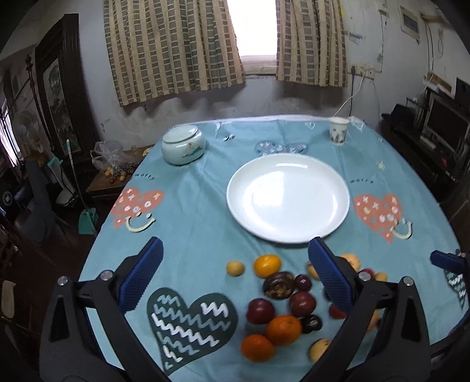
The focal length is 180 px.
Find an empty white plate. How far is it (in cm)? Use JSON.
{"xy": [288, 198], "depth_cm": 37.2}
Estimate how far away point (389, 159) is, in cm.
42.0
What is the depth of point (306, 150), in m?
0.507
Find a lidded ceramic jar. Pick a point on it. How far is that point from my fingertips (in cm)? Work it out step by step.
Where the fingertips would meet: pixel (234, 233), depth ≈ 13.1 cm
Lidded ceramic jar: pixel (184, 144), depth ≈ 47.6 cm
Forward = object depth - fingertip depth = 47.6 - 13.1 = 34.5 cm
Right of the fingertips ≈ -14.0 cm
Down from the fingertips ≈ -15.0 cm
Total distance = √(forward² + right² + down²) = √(34.5² + (-14.0)² + (-15.0)²) = 40.1 cm
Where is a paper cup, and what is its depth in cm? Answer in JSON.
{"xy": [338, 131], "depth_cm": 48.7}
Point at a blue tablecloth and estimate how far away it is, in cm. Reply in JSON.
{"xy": [191, 206], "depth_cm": 38.5}
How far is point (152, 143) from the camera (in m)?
1.296
